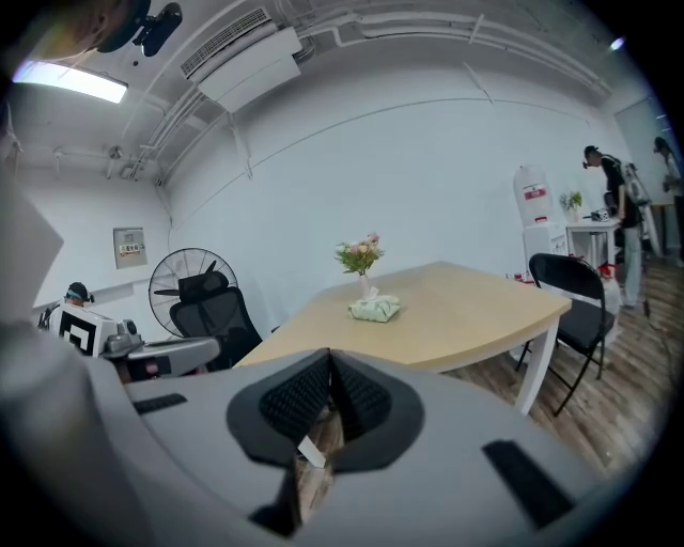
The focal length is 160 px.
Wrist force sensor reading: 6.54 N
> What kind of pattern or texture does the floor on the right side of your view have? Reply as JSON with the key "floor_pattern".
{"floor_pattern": "wood grain planks"}
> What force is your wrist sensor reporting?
6.54 N
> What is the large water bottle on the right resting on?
A white water dispenser
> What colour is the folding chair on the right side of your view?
Black
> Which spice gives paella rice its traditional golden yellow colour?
Saffron
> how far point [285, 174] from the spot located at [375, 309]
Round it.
about 144 centimetres
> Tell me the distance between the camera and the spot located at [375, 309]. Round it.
about 51 centimetres
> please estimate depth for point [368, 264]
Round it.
about 72 centimetres
